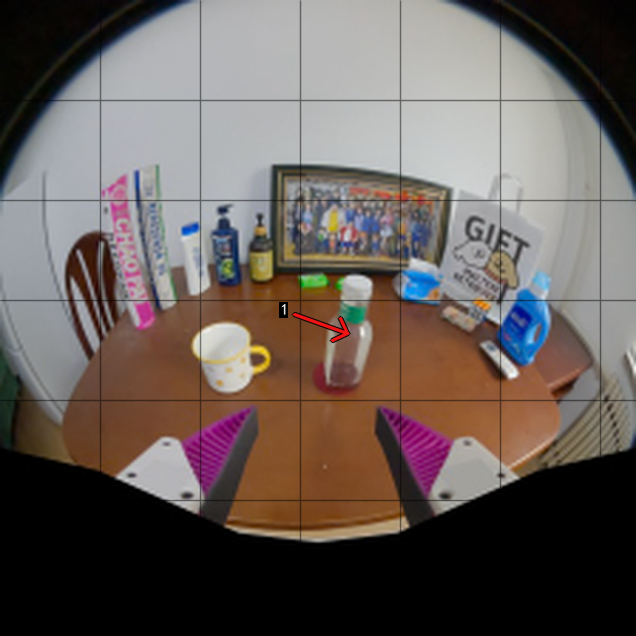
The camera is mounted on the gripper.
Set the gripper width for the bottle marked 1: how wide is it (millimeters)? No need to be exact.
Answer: 61
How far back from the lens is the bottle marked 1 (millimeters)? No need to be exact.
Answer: 343
